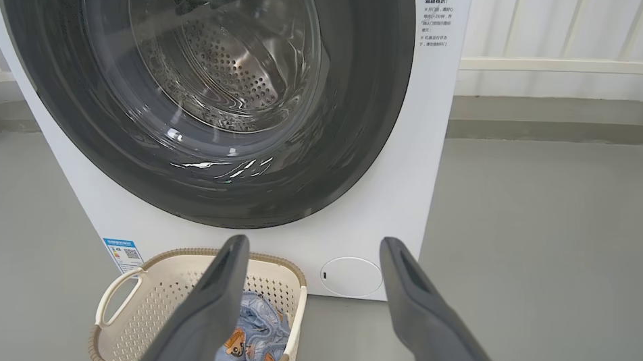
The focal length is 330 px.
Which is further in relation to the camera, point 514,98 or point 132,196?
point 514,98

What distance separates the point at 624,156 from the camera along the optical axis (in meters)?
1.038

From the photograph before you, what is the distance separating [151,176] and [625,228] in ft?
3.187

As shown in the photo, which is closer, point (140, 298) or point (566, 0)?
point (140, 298)

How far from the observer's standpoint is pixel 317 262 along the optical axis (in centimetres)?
55.3

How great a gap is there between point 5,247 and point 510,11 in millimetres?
1538

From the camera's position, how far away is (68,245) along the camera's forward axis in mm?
749

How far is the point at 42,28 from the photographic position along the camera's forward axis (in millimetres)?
368

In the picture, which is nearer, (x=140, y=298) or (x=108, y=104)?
(x=108, y=104)

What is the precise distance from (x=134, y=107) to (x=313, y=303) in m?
0.437

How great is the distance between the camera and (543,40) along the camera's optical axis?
42.87 inches

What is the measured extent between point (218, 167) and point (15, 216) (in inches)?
32.35

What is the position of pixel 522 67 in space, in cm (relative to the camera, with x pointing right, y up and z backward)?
(64.6, 36.4, -112.2)

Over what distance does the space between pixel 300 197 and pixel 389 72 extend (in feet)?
0.603

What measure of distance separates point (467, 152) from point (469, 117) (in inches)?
6.42

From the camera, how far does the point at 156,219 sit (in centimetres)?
53.7

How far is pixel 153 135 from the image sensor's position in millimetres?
451

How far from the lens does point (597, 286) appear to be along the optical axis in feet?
2.063

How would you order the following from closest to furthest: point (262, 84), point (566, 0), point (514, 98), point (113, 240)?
1. point (262, 84)
2. point (113, 240)
3. point (566, 0)
4. point (514, 98)

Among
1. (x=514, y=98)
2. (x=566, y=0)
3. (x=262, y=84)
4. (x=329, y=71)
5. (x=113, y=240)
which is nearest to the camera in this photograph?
(x=329, y=71)

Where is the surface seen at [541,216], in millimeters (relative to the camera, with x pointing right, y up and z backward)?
(512, -85, -807)

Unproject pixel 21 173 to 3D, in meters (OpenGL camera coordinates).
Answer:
(-1.016, 0.026, -1.054)

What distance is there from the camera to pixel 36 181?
39.36 inches
